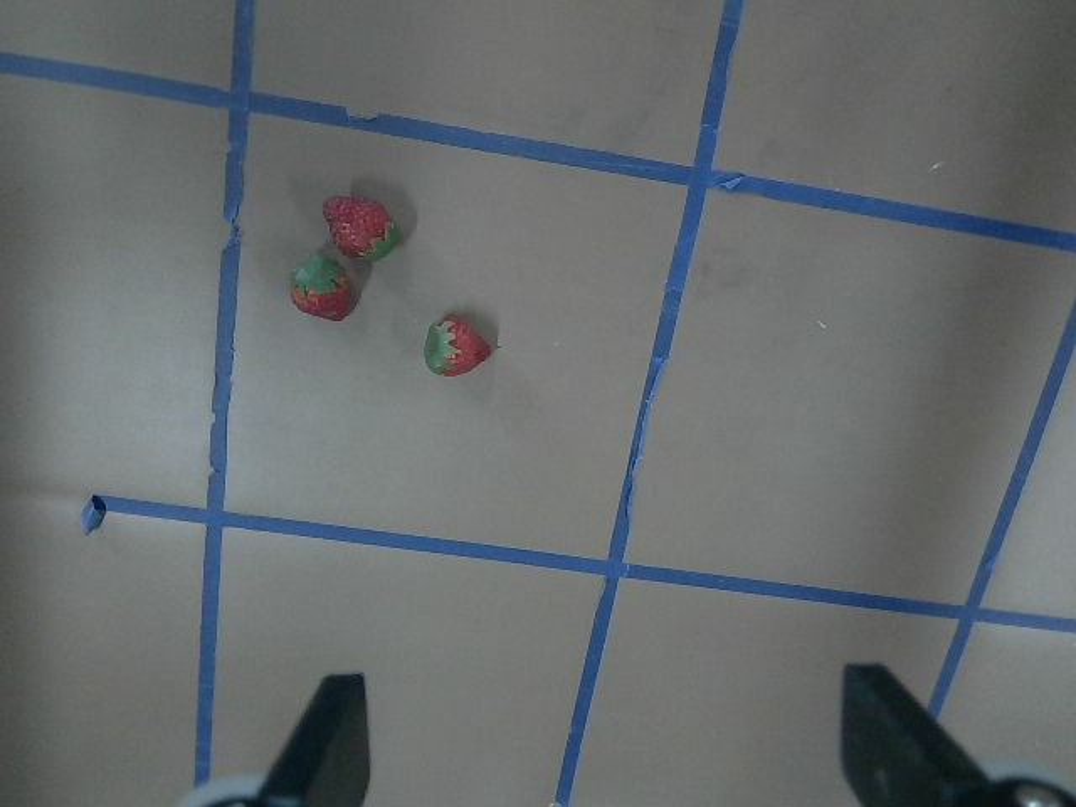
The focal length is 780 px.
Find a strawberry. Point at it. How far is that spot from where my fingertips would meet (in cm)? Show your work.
Where the fingertips would meet: pixel (599, 687), depth ~ 16.0 cm
Strawberry: pixel (363, 231), depth ~ 39.1 cm
Forward = object depth - fingertip depth = 39.1 - 16.0 = 23.1 cm
Right of the fingertips ~ -10.0 cm
Down from the fingertips ~ -14.5 cm
Straight-line distance = sqrt(forward**2 + right**2 + down**2) = sqrt(23.1**2 + (-10.0)**2 + (-14.5)**2) = 29.0 cm
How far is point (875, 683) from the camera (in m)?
0.14
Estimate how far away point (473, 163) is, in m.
0.41
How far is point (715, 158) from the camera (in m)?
0.41
